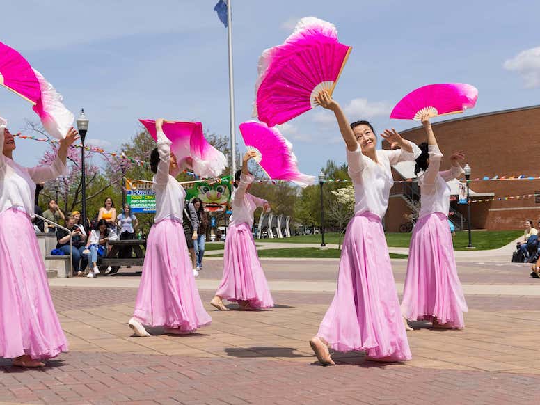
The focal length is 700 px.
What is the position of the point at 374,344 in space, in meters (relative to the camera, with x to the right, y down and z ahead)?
(0.92, 1.25, 6.15)

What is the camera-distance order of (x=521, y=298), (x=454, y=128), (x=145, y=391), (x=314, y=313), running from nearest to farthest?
1. (x=145, y=391)
2. (x=314, y=313)
3. (x=521, y=298)
4. (x=454, y=128)

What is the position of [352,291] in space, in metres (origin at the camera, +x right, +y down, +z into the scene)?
(0.76, 0.82, 6.43)

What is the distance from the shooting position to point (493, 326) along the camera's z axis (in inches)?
342

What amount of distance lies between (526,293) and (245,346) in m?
7.55

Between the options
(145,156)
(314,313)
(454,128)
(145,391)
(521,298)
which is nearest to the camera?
(145,391)

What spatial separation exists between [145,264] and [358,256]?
121 inches

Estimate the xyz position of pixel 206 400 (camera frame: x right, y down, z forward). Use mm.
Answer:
(-445, 1385, 4883)

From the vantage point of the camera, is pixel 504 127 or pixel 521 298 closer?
pixel 521 298

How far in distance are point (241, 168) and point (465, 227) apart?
182ft

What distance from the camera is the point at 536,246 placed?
23828 mm

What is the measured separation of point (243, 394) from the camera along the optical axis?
5.08 metres

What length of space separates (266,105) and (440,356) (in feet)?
9.66

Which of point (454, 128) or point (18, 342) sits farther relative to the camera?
point (454, 128)

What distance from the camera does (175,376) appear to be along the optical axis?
5789 mm

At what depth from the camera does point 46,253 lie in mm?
19422

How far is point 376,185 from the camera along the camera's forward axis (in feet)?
22.0

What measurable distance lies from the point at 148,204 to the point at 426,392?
27.0 m

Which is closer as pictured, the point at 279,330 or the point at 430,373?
the point at 430,373

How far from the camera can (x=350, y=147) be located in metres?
6.41

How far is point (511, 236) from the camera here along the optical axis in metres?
43.7

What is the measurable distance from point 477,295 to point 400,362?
23.1ft

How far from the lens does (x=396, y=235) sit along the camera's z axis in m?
58.5
